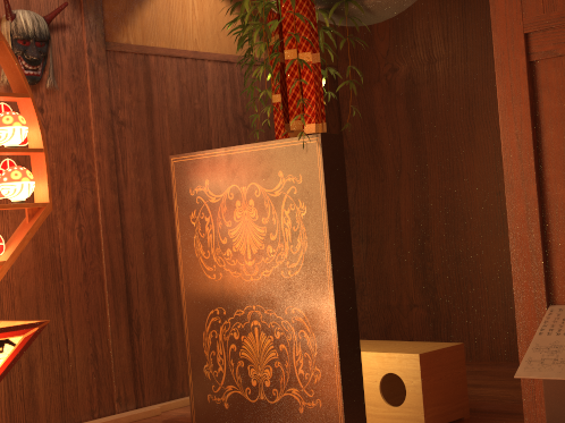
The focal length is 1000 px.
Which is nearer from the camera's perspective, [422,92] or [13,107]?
[13,107]

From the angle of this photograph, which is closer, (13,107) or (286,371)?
(286,371)

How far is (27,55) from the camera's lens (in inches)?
187

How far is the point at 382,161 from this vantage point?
6370mm

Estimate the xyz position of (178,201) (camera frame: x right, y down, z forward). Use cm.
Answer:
(-44, -4, 428)

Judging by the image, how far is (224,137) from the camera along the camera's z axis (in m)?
5.77

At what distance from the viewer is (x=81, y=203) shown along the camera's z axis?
197 inches

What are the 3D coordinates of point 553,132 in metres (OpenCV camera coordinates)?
(0.93, -0.27, 3.42)

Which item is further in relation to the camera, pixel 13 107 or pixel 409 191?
pixel 409 191

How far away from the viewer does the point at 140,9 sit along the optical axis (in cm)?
537

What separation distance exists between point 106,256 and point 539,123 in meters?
2.46

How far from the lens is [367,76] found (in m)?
6.42

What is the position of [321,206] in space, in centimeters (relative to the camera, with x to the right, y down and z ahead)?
(15, -2, 382)

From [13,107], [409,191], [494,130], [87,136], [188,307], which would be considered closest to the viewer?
[188,307]

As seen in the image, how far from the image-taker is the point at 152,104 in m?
5.39

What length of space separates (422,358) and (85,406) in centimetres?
176

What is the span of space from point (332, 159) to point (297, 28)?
54 centimetres

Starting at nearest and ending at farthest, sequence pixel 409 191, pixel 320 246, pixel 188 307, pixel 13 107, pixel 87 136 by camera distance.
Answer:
pixel 320 246
pixel 188 307
pixel 13 107
pixel 87 136
pixel 409 191

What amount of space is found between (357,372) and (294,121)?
1013 millimetres

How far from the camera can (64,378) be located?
4.85 metres

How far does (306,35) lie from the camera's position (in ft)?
12.9

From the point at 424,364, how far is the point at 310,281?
69 centimetres

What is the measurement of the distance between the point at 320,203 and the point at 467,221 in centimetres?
235
